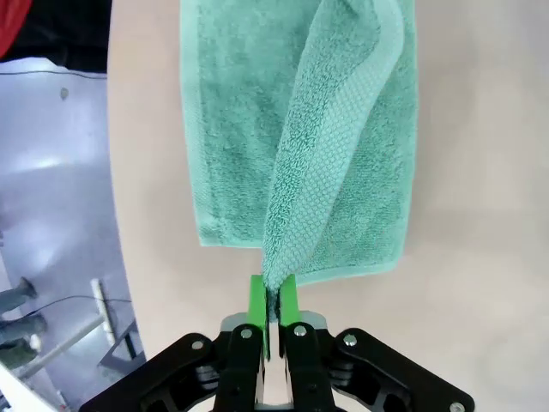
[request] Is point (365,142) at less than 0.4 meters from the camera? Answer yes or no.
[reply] Yes.
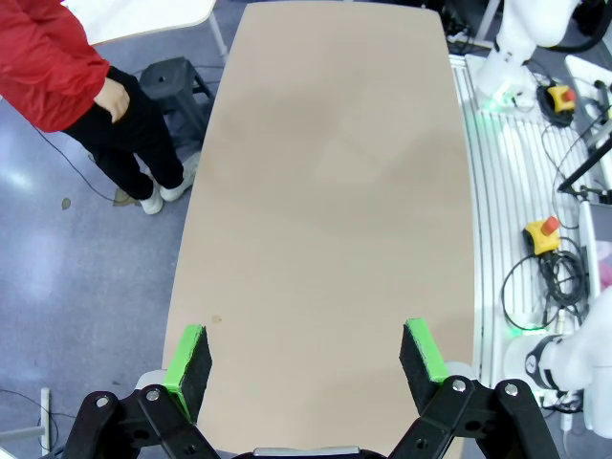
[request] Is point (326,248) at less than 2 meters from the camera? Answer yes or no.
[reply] Yes.
